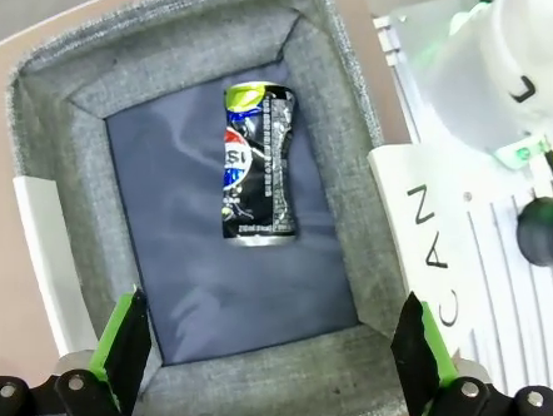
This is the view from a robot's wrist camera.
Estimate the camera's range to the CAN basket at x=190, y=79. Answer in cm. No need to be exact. About 34 centimetres.
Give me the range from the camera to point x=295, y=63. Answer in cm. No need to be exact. About 33 centimetres.
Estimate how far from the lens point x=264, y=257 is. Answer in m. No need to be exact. About 0.34 metres.
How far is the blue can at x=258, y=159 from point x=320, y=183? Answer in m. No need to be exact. About 0.06 metres.
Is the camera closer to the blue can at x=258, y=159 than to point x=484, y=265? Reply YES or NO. YES.
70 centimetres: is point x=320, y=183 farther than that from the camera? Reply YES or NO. NO.
